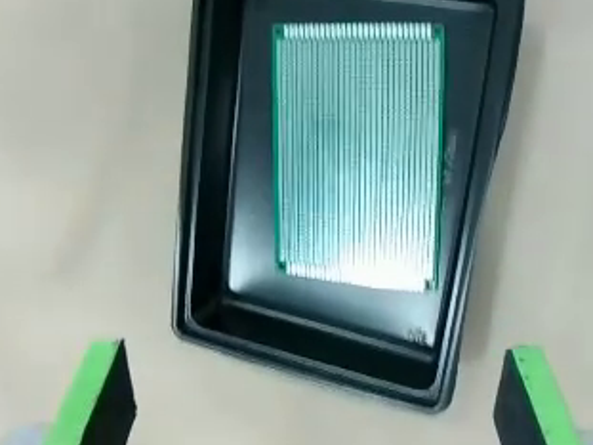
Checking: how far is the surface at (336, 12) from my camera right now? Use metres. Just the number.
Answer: 0.291
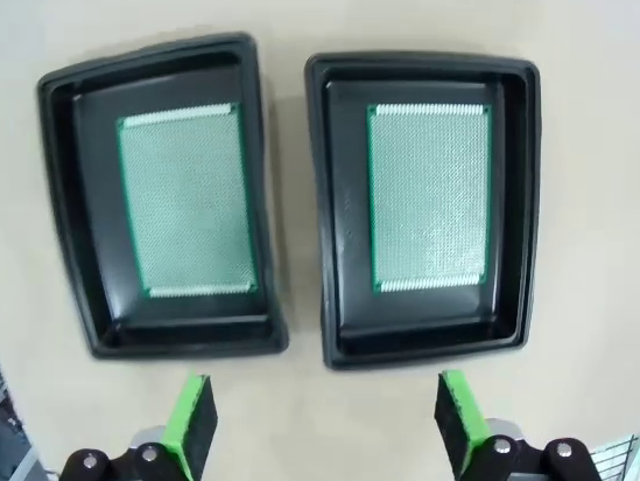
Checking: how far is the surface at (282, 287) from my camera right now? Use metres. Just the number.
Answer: 0.273
